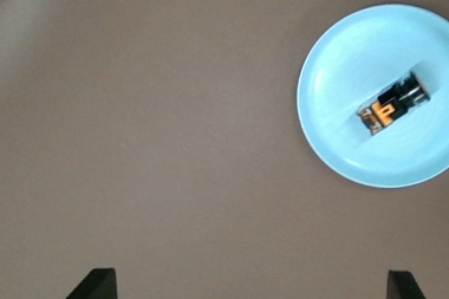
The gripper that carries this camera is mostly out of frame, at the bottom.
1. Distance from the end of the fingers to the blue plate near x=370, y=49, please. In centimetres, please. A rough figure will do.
approx 35 cm
